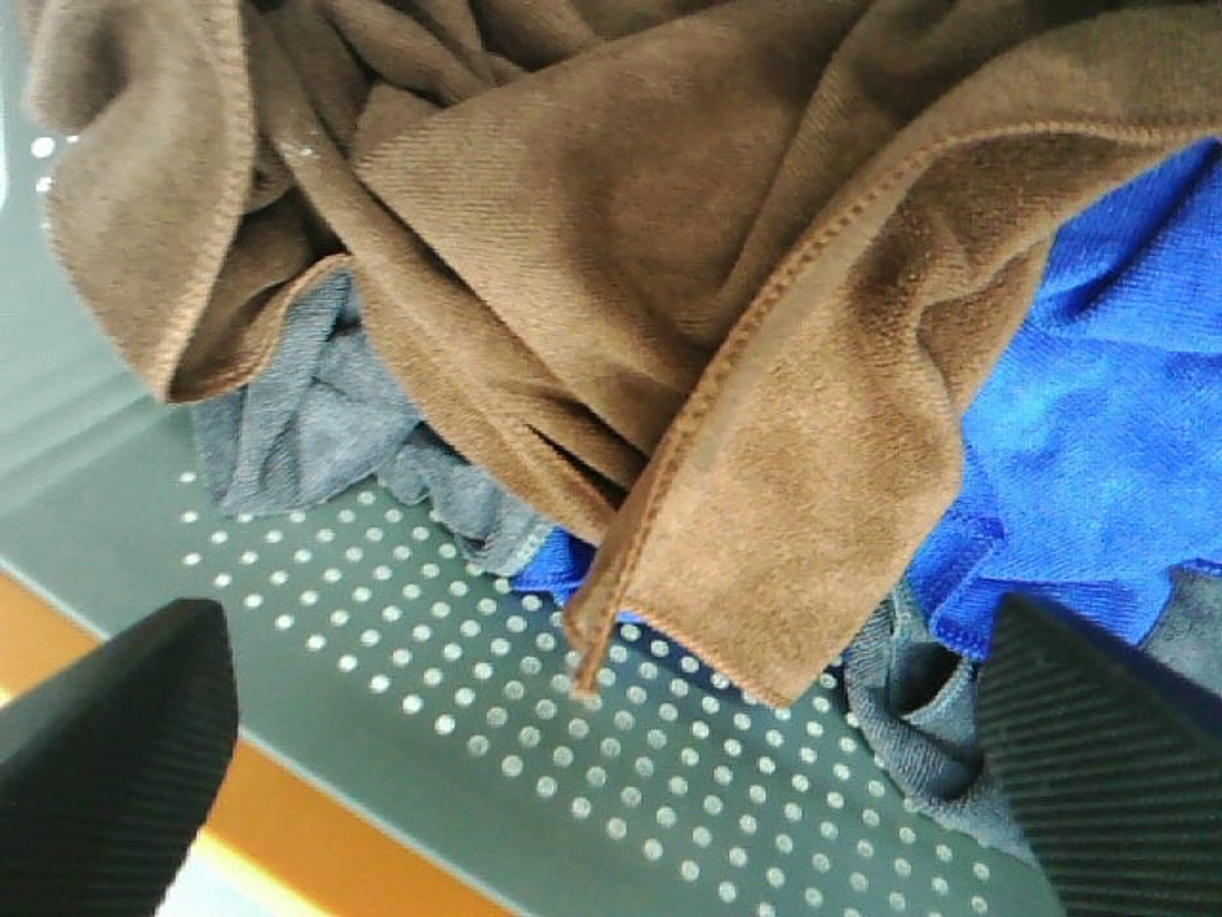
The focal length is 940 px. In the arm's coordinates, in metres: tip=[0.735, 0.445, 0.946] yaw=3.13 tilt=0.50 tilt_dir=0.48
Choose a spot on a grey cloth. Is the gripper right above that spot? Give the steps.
Grey cloth: at (325, 430)
Where the gripper would land: (732, 458)
Gap right in the picture ≈ -0.133 m
Gap up in the picture ≈ -0.065 m (measured parallel to the ground, though from here the point appears above the landing spot)
Picture right, in the arm's axes = (cos(yaw), sin(yaw)) = (cos(3.13), sin(3.13)) = (-1.000, 0.012)
Picture up, in the arm's axes = (-sin(yaw), cos(yaw)) = (-0.012, -1.000)
Move = gap right × picture right + gap up × picture up = -0.133 × (-1.000, 0.012) + (-0.065) × (-0.012, -1.000) = (0.134, 0.063) m
Target = tip + move = (0.735, 0.445) + (0.134, 0.063) = (0.869, 0.508) m
Length of the move = √(0.134² + 0.063²) = 0.148 m
Lined up (within 0.02 m)? 0.148 ≥ 0.02, so no
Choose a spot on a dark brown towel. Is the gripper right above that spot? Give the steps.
Dark brown towel: at (631, 249)
Where the gripper would land: (732, 458)
Gap right in the picture ≈ -0.038 m
Gap up in the picture ≈ 0.014 m
Picture right, in the arm's axes = (cos(yaw), sin(yaw)) = (cos(3.13), sin(3.13)) = (-1.000, 0.012)
Picture up, in the arm's axes = (-sin(yaw), cos(yaw)) = (-0.012, -1.000)
Move = gap right × picture right + gap up × picture up = -0.038 × (-1.000, 0.012) + 0.014 × (-0.012, -1.000) = (0.038, -0.014) m
Target = tip + move = (0.735, 0.445) + (0.038, -0.014) = (0.773, 0.431) m
Length of the move = √(0.038² + (-0.014)²) = 0.040 m
Lined up (within 0.02 m)? 0.040 ≥ 0.02, so no
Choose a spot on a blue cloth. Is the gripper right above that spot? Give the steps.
Blue cloth: at (1108, 421)
Where the gripper would land: (732, 458)
Gap right in the picture ≈ 0.063 m
Gap up in the picture ≈ -0.020 m (measured parallel to the ground, though from here the point appears above the landing spot)
Picture right, in the arm's axes = (cos(yaw), sin(yaw)) = (cos(3.13), sin(3.13)) = (-1.000, 0.012)
Picture up, in the arm's axes = (-sin(yaw), cos(yaw)) = (-0.012, -1.000)
Move = gap right × picture right + gap up × picture up = 0.063 × (-1.000, 0.012) + (-0.020) × (-0.012, -1.000) = (-0.063, 0.021) m
Target = tip + move = (0.735, 0.445) + (-0.063, 0.021) = (0.672, 0.466) m
Length of the move = √((-0.063)² + 0.021²) = 0.066 m
Lined up (within 0.02 m)? 0.066 ≥ 0.02, so no
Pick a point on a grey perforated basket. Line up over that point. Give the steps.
Grey perforated basket: at (382, 631)
Where the gripper would land: (732, 458)
Gap right in the picture ≈ -0.095 m
Gap up in the picture ≈ -0.101 m
Picture right, in the arm's axes = (cos(yaw), sin(yaw)) = (cos(3.13), sin(3.13)) = (-1.000, 0.012)
Picture up, in the arm's axes = (-sin(yaw), cos(yaw)) = (-0.012, -1.000)
Move = gap right × picture right + gap up × picture up = -0.095 × (-1.000, 0.012) + (-0.101) × (-0.012, -1.000) = (0.096, 0.100) m
Target = tip + move = (0.735, 0.445) + (0.096, 0.100) = (0.831, 0.545) m
Length of the move = √(0.096² + 0.100²) = 0.139 m
Lined up already (within 0.02 m)? 0.139 ≥ 0.02, so no
